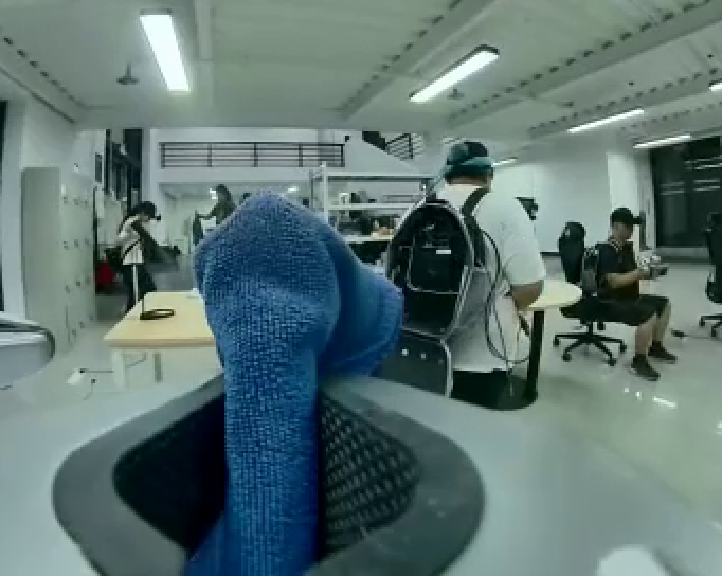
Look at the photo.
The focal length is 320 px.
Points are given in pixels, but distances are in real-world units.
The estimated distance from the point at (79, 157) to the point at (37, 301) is 2.18 m.
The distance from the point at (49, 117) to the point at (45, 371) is 2.71 m.
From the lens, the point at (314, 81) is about 3.03 m away.
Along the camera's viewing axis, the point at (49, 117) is 2.03 m out.
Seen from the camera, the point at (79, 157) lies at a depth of 2.85 m.
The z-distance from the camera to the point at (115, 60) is 1.80 m.
